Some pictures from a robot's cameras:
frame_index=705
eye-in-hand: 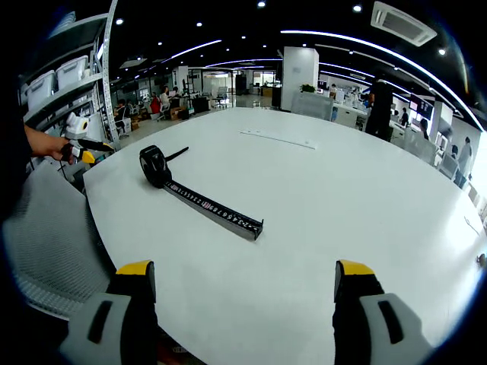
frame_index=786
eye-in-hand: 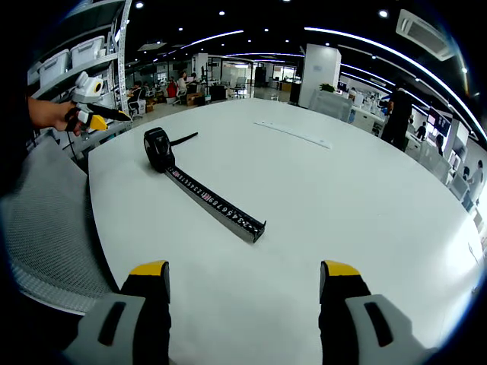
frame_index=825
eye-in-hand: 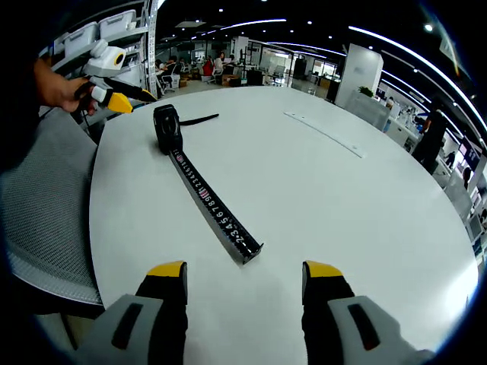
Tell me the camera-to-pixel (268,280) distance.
about 0.14 m
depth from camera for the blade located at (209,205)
about 0.20 m
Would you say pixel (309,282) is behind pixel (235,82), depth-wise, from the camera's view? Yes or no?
no
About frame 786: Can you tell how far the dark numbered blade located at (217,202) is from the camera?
about 0.24 m
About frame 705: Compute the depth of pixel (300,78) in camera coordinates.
about 4.25 m
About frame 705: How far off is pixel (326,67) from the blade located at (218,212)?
about 7.18 m
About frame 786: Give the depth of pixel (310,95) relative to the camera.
about 4.40 m
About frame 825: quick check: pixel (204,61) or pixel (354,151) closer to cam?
pixel (354,151)
